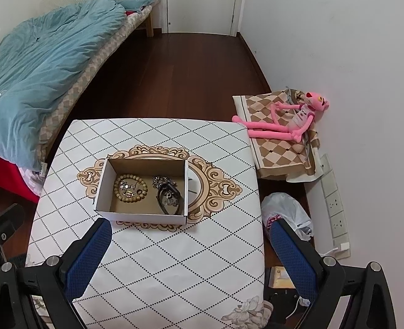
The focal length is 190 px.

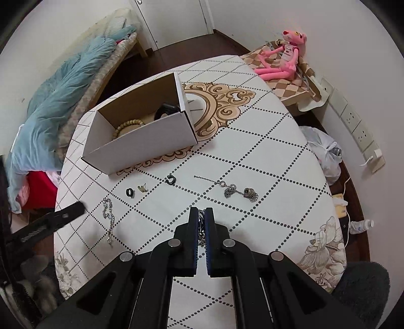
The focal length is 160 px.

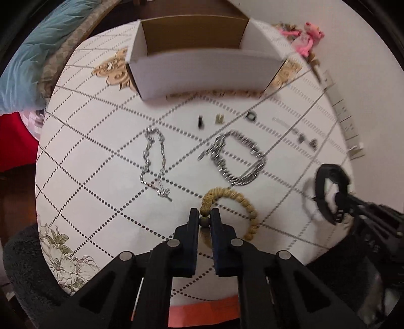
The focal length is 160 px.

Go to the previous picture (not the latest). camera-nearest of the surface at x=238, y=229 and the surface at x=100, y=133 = surface at x=238, y=229
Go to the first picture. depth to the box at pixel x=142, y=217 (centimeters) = 33.8
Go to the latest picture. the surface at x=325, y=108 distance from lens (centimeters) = 19.2
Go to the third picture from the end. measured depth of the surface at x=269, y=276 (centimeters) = 66.7
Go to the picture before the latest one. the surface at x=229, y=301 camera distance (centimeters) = 13.5
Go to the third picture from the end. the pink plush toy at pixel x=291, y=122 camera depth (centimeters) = 81.0
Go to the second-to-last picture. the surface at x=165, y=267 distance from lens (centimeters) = 6.1
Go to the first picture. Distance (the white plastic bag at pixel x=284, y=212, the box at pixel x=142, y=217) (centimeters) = 62.7
